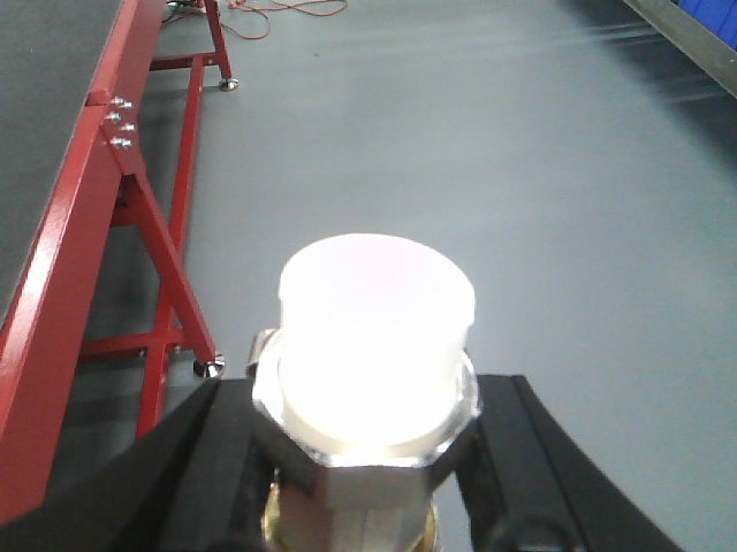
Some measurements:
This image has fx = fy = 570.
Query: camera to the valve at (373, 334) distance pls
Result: 4.0 inches
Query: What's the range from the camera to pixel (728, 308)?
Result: 56.9 inches
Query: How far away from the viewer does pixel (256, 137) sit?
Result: 80.3 inches
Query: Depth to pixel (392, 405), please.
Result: 3.9 inches
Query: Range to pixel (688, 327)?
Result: 55.5 inches
